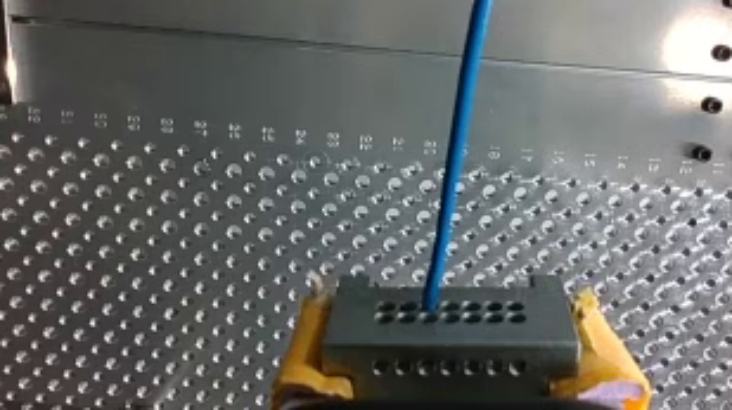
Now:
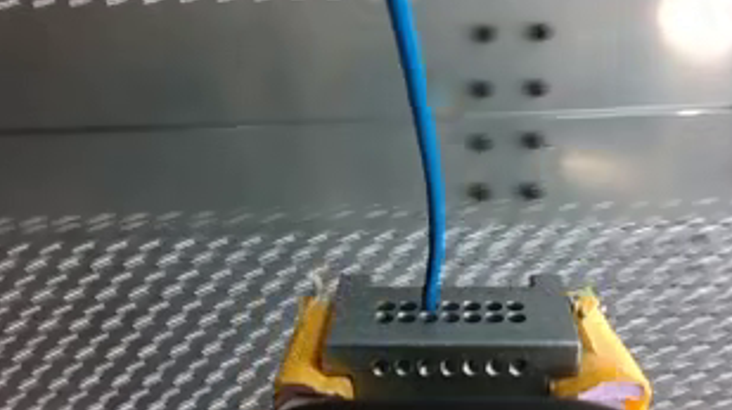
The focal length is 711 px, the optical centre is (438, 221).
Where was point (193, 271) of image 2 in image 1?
[408, 202]
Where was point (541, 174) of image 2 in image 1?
out of view
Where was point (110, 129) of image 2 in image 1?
[360, 53]
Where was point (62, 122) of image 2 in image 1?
[316, 41]
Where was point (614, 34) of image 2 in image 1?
out of view
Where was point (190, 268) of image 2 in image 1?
[407, 199]
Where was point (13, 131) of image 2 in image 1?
[265, 44]
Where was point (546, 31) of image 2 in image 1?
out of view
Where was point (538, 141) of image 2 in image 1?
out of view
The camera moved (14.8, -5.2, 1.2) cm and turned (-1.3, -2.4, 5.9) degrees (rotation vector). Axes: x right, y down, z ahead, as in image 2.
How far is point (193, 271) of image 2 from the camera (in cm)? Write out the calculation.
Match in image 1: (408, 202)
Lens distortion: small
With the camera's turn undone = (408, 202) rotated by (1.3, 2.4, -5.9) degrees = (435, 188)
Disparity in x = 435 - 193 = 242 px
Pixels from centre = 435 - 438 = -3 px
Depth = (focal length * move right - pixels from centre * move ahead) / disparity = (711 * 14.8 - (-3) * 1.2) / 242 = (10522.8 - (-3.6)) / 242 = 10526.4 / 242 = 43.5 cm
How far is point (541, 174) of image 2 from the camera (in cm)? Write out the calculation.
Match in image 1: out of view, so can't triangulate
Estimated depth ≈ 41.9 cm
